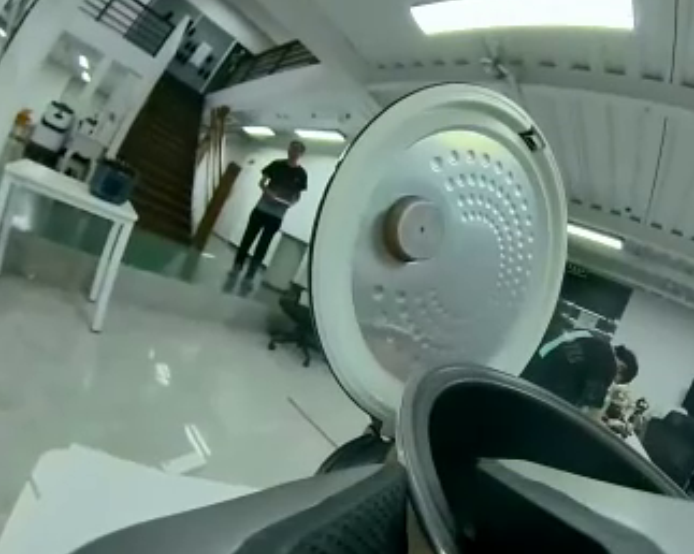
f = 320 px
Taking depth into account, the spot at pixel (443, 9) and the spot at pixel (660, 97) are 133 centimeters apart.
For the spot at pixel (211, 129) versus the spot at pixel (660, 97), closer to the camera is the spot at pixel (660, 97).
The distance separating the spot at pixel (211, 129) and the spot at pixel (490, 71) is roughly 476 centimeters.
Of the spot at pixel (619, 411) and the spot at pixel (310, 117), the one nearer the lens is the spot at pixel (619, 411).
The spot at pixel (310, 117) lies at a distance from the spot at pixel (619, 411) of about 526 centimeters.
The estimated depth of the spot at pixel (658, 71) from the camera is 114 centimeters.
